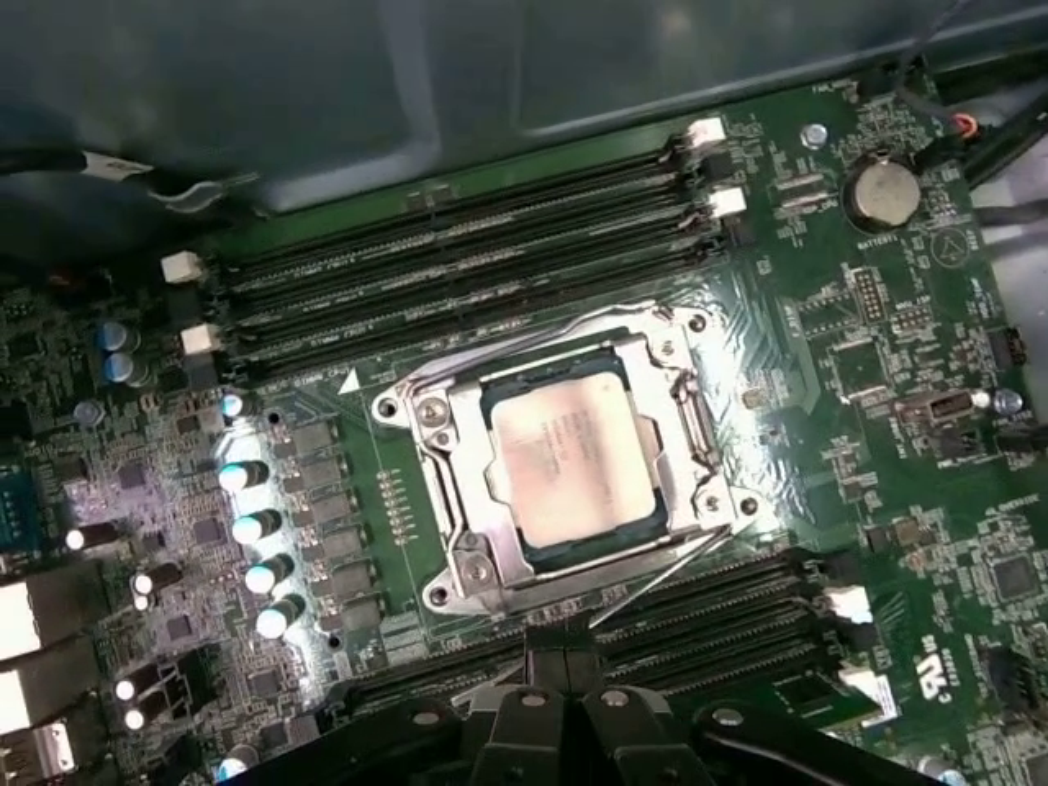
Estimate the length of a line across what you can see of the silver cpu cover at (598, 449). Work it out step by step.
Real span ≈ 8.3 cm
Endpoints: (431, 497), (710, 418)
Apparent span = √((710 - 431)² + (497 - 418)²) = 290 px
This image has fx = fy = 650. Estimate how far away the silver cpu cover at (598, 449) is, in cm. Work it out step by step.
Depth = focal length × real span / apparent span = 650 × 8.3 / 290 = 18.6 cm
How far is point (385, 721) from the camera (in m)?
0.10
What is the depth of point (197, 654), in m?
0.18
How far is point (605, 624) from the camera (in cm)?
18.6
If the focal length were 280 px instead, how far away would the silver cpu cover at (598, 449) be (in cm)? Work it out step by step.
Depth = focal length × real span / apparent span = 280 × 8.3 / 290 = 8.0 cm
